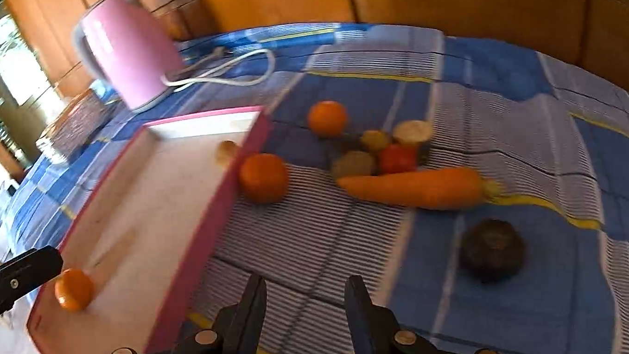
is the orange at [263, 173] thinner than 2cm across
No
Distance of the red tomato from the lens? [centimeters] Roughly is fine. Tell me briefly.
Looks like 20cm.
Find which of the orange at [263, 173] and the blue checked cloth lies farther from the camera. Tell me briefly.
The farther one is the blue checked cloth.
